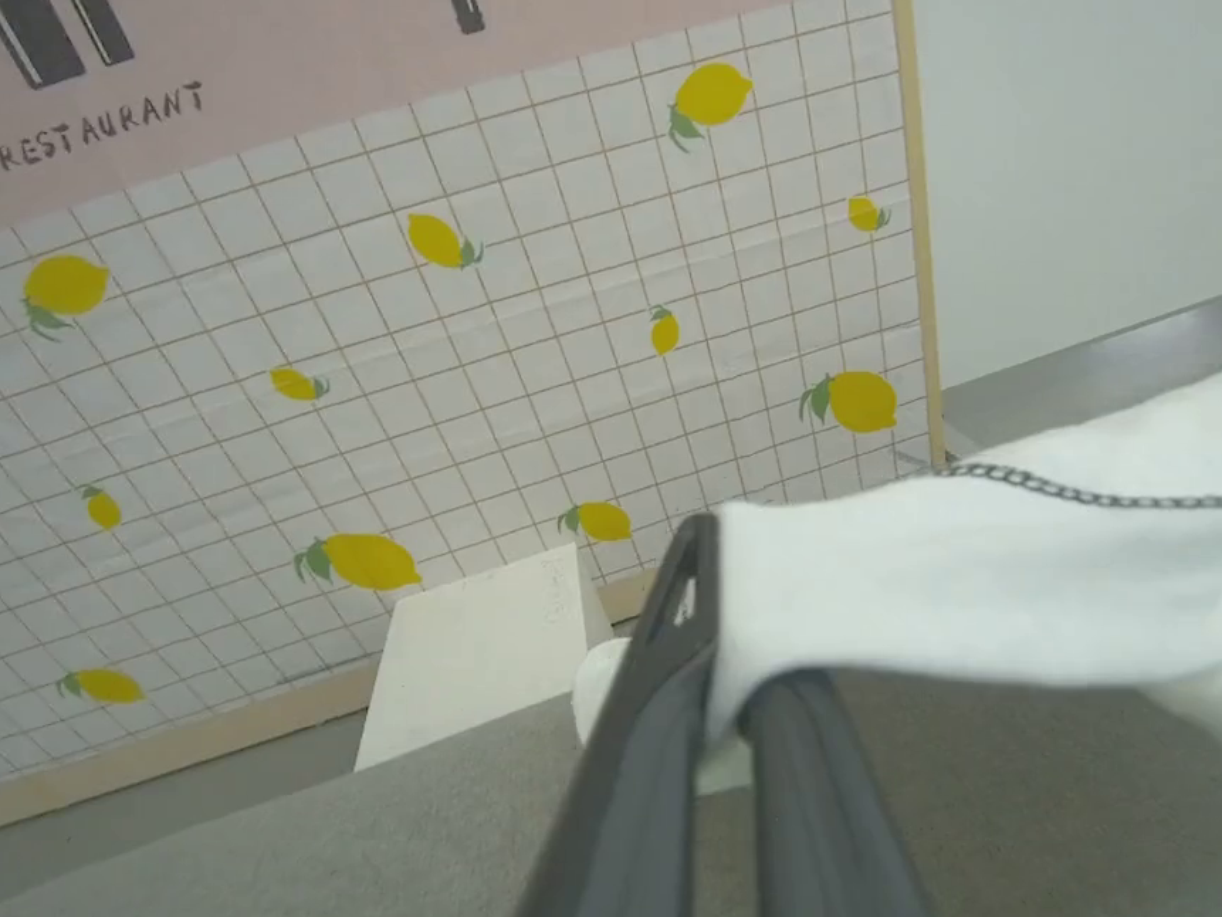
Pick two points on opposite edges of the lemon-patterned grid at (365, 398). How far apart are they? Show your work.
Physical size ≈ 47.4 cm
Edges: (283, 140), (426, 587)
Apparent size = √((426 - 283)² + (587 - 140)²) = 469 px
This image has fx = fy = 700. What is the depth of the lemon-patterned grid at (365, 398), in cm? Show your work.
Distance from the camera = focal length × physical size / apparent size = 700 × 47.4 / 469 = 70.7 cm
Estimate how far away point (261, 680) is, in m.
0.84
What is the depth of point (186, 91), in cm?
54.6
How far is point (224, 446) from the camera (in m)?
0.69
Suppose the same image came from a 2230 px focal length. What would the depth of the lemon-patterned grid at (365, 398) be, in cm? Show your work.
Distance from the camera = focal length × physical size / apparent size = 2230 × 47.4 / 469 = 225.4 cm
